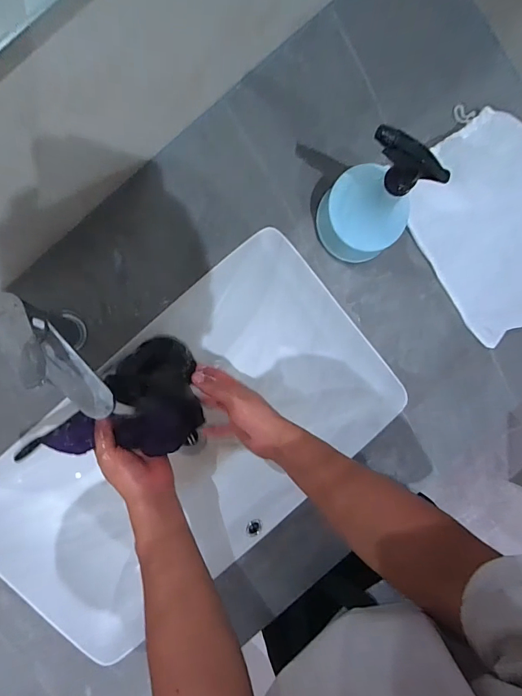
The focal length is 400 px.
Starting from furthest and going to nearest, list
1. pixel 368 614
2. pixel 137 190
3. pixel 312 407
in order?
pixel 312 407 → pixel 137 190 → pixel 368 614

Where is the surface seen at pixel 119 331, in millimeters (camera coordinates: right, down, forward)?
(-191, -17, 541)

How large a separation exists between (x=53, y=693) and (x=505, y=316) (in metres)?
0.85

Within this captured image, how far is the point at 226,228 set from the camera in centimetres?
56.7

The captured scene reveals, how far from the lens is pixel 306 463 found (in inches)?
17.75

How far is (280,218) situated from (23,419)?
17.59 inches

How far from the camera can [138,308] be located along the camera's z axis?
548 millimetres

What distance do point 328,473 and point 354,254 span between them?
11.87 inches

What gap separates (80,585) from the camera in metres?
0.58

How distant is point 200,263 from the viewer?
55.9cm

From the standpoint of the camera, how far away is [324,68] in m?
0.58

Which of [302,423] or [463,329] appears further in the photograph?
[302,423]

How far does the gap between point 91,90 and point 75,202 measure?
5.97 inches

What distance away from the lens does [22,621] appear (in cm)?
50.9

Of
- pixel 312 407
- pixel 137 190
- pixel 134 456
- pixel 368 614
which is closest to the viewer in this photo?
pixel 368 614

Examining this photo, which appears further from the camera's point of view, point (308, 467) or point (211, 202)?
point (211, 202)

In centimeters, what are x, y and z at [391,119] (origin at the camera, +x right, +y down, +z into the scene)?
(17.5, -30.1, 60.1)

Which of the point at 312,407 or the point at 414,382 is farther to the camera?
the point at 312,407

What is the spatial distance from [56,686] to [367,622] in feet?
1.55

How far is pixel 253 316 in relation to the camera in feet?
2.16

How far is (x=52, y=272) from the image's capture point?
53.1cm

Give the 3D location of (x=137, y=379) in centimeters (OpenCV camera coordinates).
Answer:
(-16.6, 4.6, 53.2)

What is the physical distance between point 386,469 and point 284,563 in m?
0.20
